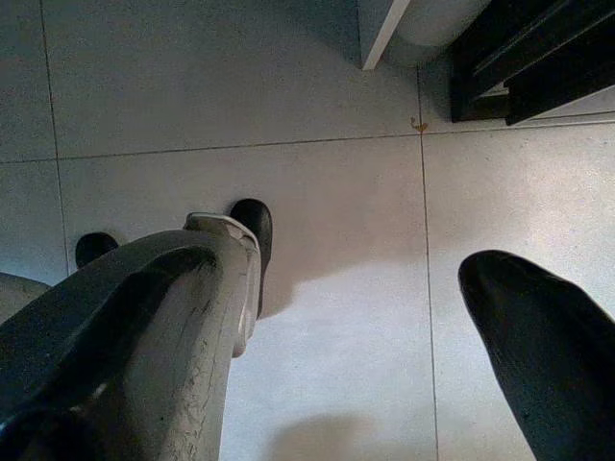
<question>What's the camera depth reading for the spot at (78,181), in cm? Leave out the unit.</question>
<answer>58.8</answer>
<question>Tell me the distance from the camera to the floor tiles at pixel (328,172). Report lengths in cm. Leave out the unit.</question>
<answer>59.6</answer>
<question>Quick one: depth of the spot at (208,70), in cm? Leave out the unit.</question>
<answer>57.5</answer>
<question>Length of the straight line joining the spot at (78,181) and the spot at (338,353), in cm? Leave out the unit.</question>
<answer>48.4</answer>
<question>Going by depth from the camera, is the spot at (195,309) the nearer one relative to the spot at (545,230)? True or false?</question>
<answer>true</answer>
